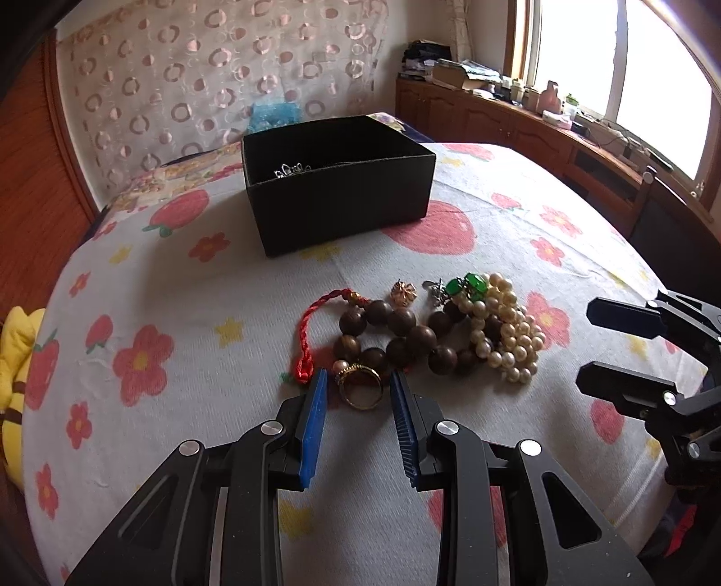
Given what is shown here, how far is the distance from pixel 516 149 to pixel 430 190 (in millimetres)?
1366

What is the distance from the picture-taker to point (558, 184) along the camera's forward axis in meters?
0.290

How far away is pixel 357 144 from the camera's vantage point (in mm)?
250

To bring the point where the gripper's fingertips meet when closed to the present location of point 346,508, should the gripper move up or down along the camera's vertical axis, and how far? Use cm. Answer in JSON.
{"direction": "down", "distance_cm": 4.9}

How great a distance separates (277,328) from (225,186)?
0.680 ft

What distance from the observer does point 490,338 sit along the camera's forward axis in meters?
0.127

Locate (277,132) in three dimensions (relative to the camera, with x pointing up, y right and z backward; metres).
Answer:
(0.164, -0.077, -0.215)

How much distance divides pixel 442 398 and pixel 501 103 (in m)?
1.626

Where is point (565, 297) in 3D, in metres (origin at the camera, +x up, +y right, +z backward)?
(0.007, 0.151, -0.163)

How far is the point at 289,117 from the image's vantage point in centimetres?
154.5

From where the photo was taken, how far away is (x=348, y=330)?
0.137m

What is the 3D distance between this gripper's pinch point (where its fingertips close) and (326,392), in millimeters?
17

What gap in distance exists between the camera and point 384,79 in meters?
1.596

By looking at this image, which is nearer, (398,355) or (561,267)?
(398,355)

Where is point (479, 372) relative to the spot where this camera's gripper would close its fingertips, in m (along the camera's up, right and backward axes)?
(0.001, 0.062, -0.001)

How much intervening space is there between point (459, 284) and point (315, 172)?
0.102 metres

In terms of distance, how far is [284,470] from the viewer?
6.4 cm

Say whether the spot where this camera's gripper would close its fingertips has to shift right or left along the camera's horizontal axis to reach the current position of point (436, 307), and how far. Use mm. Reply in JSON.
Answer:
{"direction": "right", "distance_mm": 45}

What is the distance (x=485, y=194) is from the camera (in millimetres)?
245

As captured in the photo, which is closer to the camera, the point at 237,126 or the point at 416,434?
the point at 416,434

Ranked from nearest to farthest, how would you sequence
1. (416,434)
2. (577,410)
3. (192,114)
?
1. (416,434)
2. (577,410)
3. (192,114)

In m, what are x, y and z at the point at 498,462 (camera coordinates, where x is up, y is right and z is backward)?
(-0.046, 0.041, -0.065)

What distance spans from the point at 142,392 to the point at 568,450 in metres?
0.239

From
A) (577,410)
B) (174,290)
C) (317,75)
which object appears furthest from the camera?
(317,75)

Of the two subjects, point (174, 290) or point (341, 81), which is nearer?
point (174, 290)

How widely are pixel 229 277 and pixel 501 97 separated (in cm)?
186.7

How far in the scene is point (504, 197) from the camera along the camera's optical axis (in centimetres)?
24.5
